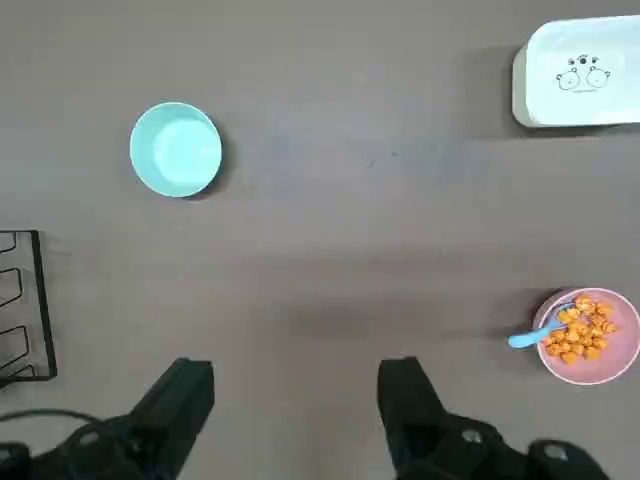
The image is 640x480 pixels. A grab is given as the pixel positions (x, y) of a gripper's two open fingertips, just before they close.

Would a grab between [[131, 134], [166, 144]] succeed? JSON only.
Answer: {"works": true}

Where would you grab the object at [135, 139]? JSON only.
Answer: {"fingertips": [[185, 126], [191, 99]]}

